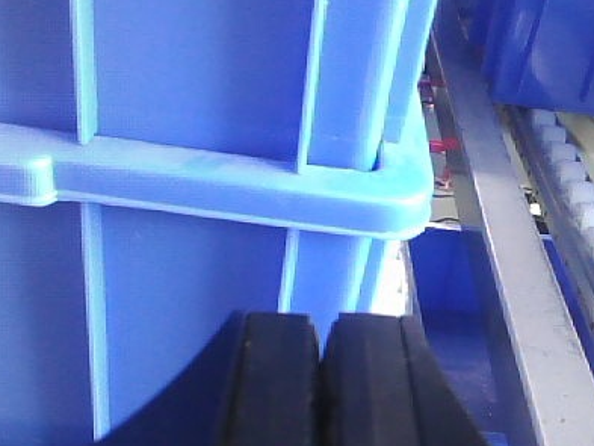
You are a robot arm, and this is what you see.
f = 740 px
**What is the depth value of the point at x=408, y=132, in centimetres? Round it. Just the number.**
26

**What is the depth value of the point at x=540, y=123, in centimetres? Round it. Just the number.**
70

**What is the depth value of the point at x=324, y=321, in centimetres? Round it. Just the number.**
27

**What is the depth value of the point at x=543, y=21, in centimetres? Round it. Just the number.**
66

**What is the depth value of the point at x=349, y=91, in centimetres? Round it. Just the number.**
22

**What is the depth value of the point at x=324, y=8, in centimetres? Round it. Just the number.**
20

